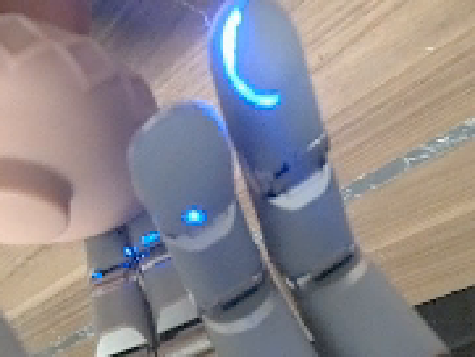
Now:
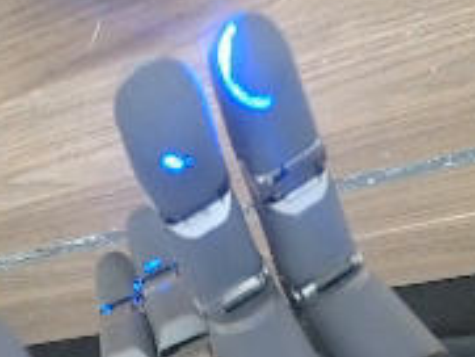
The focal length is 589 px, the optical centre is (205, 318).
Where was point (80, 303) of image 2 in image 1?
hidden
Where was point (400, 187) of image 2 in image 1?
out of view
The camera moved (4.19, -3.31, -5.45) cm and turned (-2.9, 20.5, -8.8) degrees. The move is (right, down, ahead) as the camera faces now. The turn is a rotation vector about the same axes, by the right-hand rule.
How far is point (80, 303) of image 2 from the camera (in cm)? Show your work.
In image 1: hidden, so can't triangulate
Depth ≈ 57.1 cm
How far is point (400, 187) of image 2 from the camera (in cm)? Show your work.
In image 1: out of view, so can't triangulate
Depth ≈ 37.4 cm
